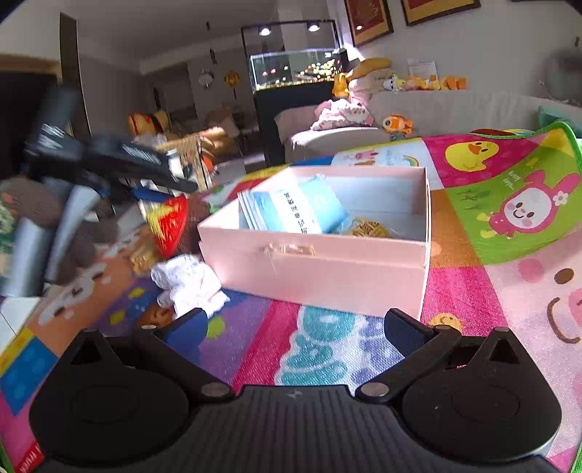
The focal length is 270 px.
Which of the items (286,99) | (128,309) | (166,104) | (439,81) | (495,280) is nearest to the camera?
(495,280)

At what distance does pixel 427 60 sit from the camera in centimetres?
126.0

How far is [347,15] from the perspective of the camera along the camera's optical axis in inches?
73.90

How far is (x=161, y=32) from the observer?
9.901ft

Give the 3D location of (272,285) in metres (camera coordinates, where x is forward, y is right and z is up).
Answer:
(0.225, -0.018, -0.033)

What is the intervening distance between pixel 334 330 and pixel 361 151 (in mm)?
439

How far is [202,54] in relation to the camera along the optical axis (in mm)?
3977

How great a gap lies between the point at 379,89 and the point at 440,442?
2086 millimetres

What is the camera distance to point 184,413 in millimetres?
45

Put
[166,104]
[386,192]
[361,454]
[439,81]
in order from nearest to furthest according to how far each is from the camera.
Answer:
[361,454] → [386,192] → [439,81] → [166,104]

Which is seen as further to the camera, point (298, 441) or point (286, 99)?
point (286, 99)

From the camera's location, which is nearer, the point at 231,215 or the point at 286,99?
the point at 231,215

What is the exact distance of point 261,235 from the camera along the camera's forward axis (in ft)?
0.677

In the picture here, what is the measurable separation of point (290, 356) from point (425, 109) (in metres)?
1.504

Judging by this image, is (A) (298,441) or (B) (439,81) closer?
(A) (298,441)

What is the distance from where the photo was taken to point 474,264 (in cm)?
22.1

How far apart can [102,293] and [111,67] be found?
4638mm

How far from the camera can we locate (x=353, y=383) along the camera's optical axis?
152 mm

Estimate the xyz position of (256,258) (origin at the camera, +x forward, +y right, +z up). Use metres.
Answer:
(0.218, -0.031, -0.010)

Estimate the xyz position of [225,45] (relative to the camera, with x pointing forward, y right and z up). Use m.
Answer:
(3.983, -1.294, 3.780)

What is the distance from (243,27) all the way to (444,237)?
281.6cm

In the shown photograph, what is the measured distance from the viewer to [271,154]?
2.369 metres

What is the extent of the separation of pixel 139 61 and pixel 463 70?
211.45 inches
